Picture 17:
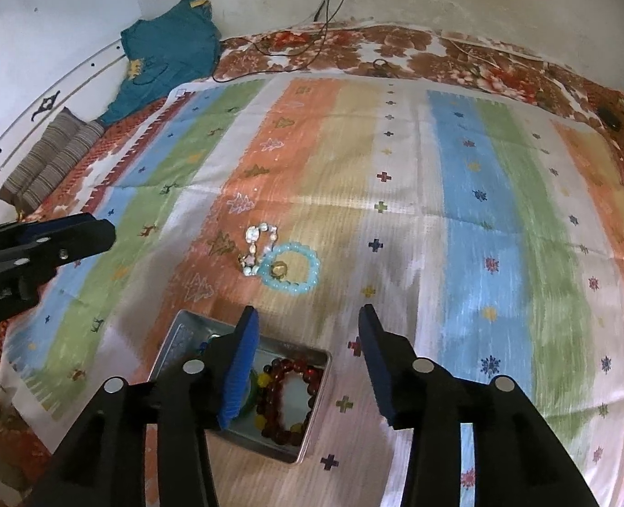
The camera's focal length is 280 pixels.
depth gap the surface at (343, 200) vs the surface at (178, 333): 128 millimeters.
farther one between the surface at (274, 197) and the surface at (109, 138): The surface at (109, 138).
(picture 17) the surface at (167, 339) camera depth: 211 millimeters.
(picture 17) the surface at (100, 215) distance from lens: 416 millimeters.
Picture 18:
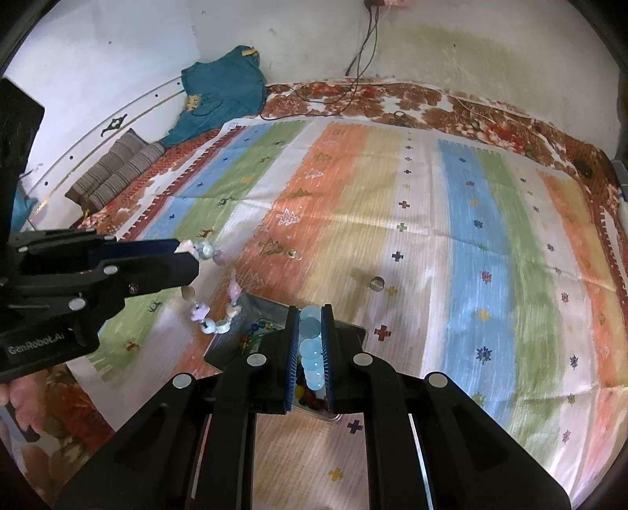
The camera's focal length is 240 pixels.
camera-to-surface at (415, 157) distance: 489 millimeters.
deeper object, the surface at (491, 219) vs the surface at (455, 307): The surface at (491, 219).
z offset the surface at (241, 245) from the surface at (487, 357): 159 millimeters.
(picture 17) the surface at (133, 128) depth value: 605 millimeters.
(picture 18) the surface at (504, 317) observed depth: 247 millimeters.
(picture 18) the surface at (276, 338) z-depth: 93 millimeters.
